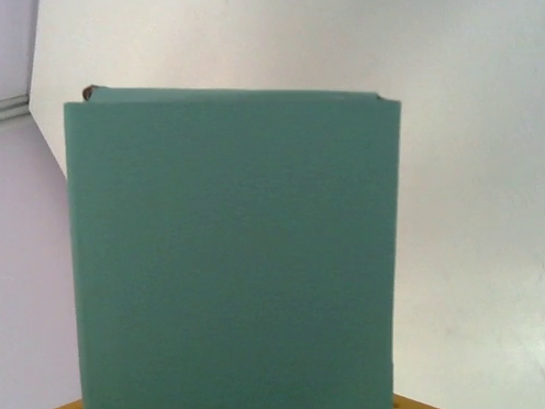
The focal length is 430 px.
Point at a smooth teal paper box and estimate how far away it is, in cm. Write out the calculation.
Location: (233, 212)
Opposite edges: (76, 298), (391, 298)
Span in the image = 391 - 76 = 315 px
Real span ≈ 4.0 cm
Depth = focal length × real span / span in the image = 430 × 4.0 / 315 = 5.5 cm
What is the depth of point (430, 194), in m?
0.239
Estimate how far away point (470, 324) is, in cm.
25.1
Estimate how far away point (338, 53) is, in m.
0.249
